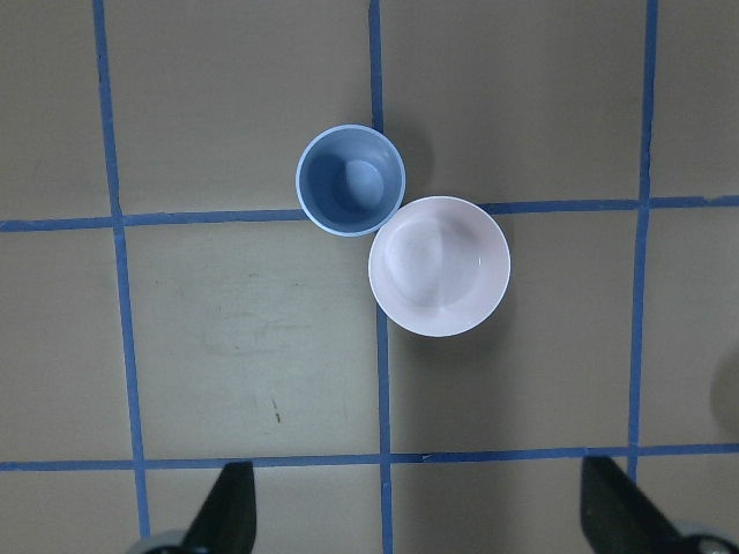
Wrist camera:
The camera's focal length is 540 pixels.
depth separation the point at [301, 200] to the point at [545, 157]	10 centimeters
the point at [565, 342] distance to camera	50 centimeters
the point at [687, 142] observed depth	48 centimeters
distance camera to the point at [551, 144]	48 centimeters
